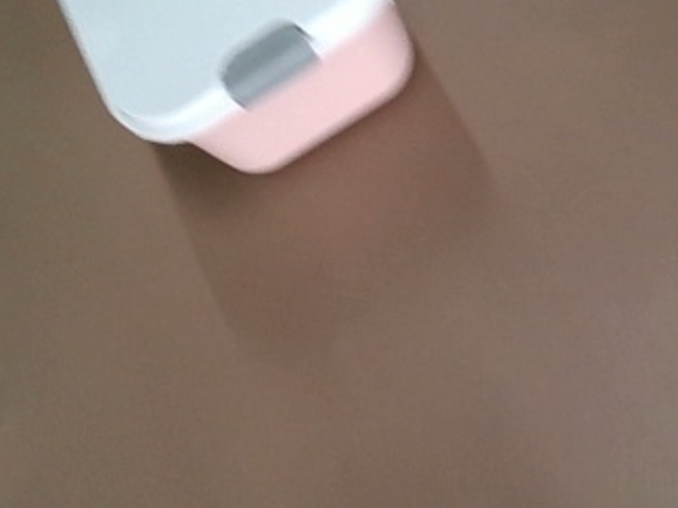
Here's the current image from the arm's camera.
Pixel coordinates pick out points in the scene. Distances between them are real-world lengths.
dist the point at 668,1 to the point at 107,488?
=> 24.6 inches
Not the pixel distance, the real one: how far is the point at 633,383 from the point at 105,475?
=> 17.7 inches
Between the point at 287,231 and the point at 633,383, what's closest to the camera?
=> the point at 633,383
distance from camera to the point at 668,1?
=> 25.7 inches
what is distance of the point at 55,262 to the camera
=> 31.6 inches
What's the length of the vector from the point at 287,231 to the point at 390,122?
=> 5.1 inches
